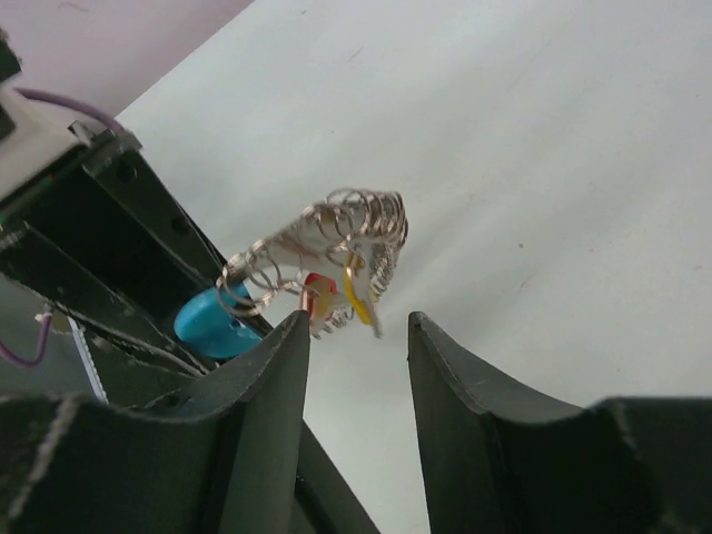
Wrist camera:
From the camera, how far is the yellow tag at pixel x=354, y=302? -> Roughly 0.194 m
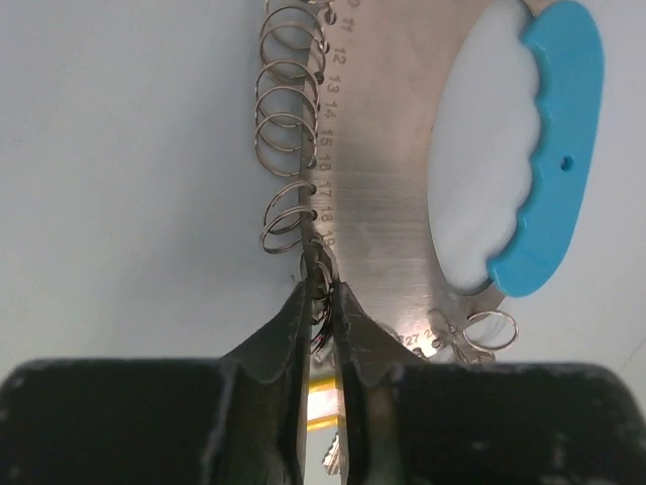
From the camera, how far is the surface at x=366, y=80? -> Roughly 0.132 m
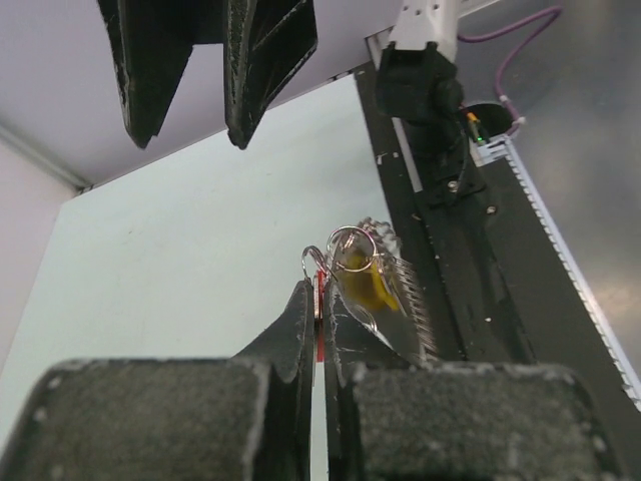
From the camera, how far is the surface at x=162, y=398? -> Roughly 0.033 m
